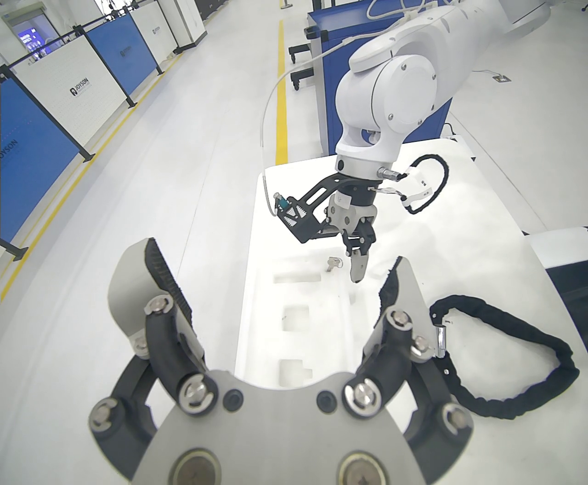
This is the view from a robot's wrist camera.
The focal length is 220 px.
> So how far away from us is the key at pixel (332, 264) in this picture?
about 0.440 m
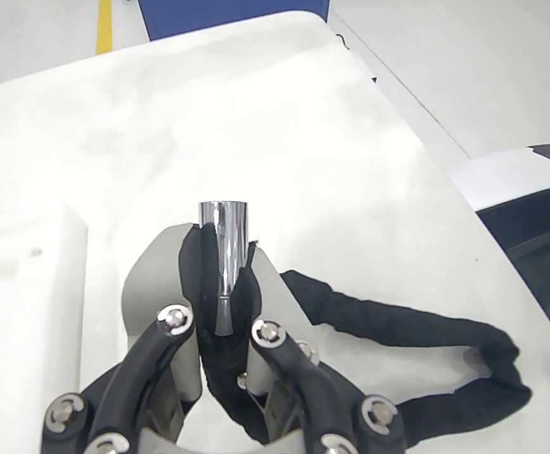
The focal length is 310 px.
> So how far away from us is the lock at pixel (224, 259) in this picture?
about 0.110 m
